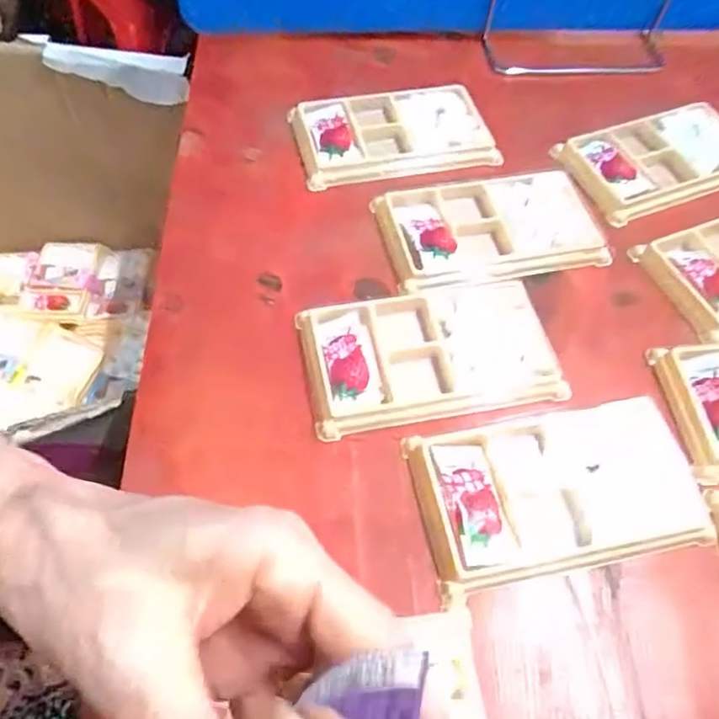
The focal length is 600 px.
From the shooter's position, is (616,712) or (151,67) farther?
(151,67)

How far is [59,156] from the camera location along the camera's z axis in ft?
2.23

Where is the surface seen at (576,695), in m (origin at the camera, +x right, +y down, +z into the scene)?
(0.093, 0.145, 0.257)

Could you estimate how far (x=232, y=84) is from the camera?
17.85 inches

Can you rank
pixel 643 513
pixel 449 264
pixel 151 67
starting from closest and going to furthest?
pixel 643 513 → pixel 449 264 → pixel 151 67

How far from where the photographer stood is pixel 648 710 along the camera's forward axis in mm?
256

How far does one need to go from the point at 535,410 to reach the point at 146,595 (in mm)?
230

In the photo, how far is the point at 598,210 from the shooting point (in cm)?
40.8

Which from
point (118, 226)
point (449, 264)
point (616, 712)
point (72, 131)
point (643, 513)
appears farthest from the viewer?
point (118, 226)

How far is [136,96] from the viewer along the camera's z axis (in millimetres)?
587

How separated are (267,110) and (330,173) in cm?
8.2

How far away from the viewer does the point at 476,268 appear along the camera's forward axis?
14.24 inches

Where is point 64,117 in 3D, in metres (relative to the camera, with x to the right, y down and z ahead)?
(-0.311, -0.255, 0.629)

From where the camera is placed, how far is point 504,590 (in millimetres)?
271

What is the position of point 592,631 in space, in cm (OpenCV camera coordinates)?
(10.5, 12.2, 26.9)

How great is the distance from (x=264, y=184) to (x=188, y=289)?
4.00 inches

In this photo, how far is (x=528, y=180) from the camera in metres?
0.41

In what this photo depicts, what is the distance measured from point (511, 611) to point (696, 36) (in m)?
0.52

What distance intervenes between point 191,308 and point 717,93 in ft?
1.58

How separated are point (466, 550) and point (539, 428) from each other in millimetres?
78

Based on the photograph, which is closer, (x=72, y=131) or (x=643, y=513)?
(x=643, y=513)

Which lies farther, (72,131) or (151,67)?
(72,131)

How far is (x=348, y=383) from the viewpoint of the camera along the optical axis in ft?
1.03
